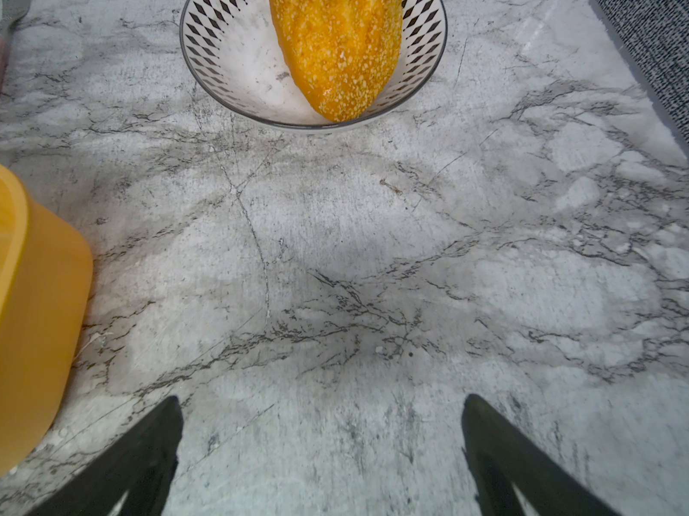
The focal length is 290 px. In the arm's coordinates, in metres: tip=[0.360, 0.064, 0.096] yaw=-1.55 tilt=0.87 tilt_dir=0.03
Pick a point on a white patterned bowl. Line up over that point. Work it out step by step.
White patterned bowl: pixel (231, 49)
Where the gripper would land: (325, 401)
Error right in the image ≈ -0.084 m
Error up in the image ≈ 0.264 m
Image right, in the arm's axes = (cos(yaw), sin(yaw)) = (cos(-1.55), sin(-1.55)) = (0.021, -1.000)
Image up, in the arm's axes = (-sin(yaw), cos(yaw)) = (1.000, 0.021)
Move = error right * image right + error up * image up = -0.084 * (0.021, -1.000) + 0.264 * (1.000, 0.021) = (0.262, 0.090) m
Target = tip + move = (0.360, 0.064) + (0.262, 0.090) = (0.622, 0.154) m
Length of the move = sqrt(0.262^2 + 0.090^2) = 0.277 m
Already lined up (within 0.02 m)? 0.277 >= 0.02, so no
